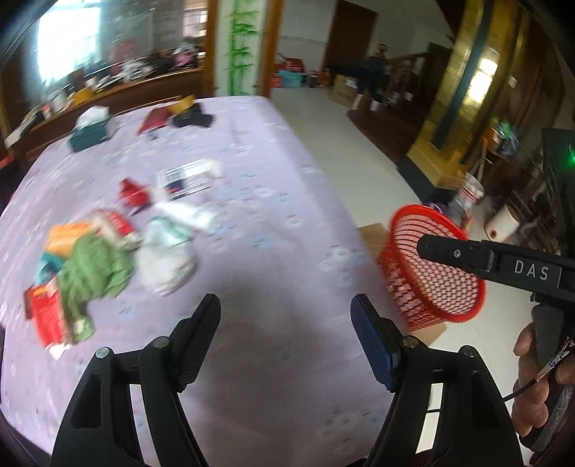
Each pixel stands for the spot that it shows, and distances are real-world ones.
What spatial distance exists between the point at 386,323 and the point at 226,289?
0.18 m

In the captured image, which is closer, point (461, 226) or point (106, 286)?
point (106, 286)

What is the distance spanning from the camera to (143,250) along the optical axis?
0.647 feet

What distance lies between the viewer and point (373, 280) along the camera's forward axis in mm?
253

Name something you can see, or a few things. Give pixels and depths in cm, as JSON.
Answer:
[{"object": "wooden staircase", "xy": [406, 89], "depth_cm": 220.7}, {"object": "table", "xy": [251, 187], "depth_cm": 33.6}]

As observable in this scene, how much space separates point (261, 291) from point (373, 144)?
2.49 meters

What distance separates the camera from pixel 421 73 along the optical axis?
200.3 cm

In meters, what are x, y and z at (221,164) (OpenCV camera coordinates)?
(-0.115, -0.132, 0.366)

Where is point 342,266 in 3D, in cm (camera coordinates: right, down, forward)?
(6.8, 3.3, 26.0)

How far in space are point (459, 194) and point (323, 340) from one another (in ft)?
7.29

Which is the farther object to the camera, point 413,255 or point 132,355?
point 413,255

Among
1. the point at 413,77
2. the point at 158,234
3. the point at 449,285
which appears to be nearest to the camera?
the point at 158,234

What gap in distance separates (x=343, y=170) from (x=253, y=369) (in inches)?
70.79

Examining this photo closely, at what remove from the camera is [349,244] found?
28.4 centimetres

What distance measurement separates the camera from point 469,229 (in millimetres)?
1537

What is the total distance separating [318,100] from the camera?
2952mm

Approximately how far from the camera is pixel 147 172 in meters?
0.34

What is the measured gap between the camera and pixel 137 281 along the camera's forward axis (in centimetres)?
21.8
